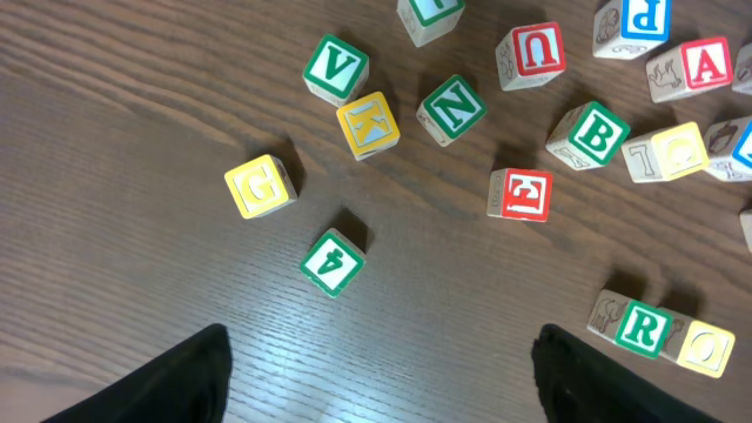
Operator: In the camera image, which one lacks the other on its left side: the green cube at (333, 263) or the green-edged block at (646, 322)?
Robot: The green cube
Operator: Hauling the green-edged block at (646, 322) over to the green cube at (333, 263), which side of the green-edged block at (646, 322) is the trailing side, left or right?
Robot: Right
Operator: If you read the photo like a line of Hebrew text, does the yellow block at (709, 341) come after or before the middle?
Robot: Before
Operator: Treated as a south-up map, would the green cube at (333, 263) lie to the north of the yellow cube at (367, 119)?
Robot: Yes
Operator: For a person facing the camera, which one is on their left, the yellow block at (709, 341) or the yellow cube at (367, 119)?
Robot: The yellow block
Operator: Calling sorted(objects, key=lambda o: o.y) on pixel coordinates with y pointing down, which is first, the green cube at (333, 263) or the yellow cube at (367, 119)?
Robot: The yellow cube
